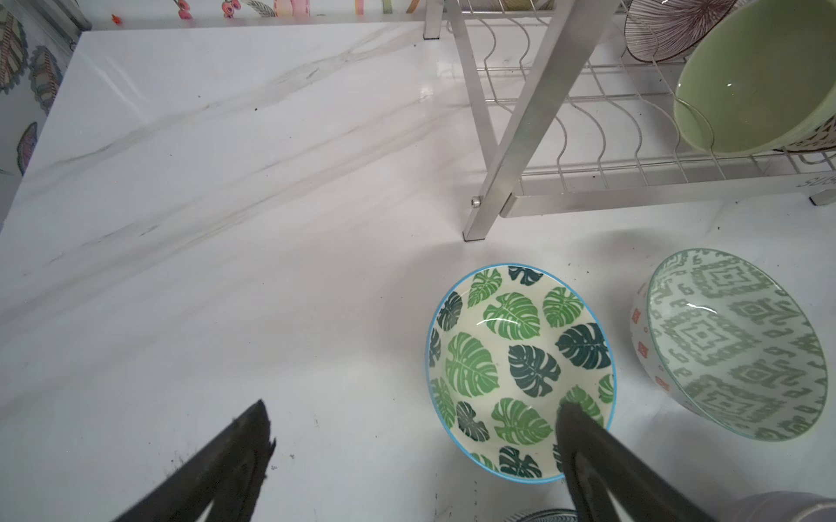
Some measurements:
If the robot turned its wrist camera as little as possible so that the plain green bowl at <759, 75> ended up dead centre, would it turn right or left?
(A) left (B) right
B
Is there more horizontal room between the plain green bowl at <759, 75> and the left edge of the photo than between it and the right edge?
(A) yes (B) no
A
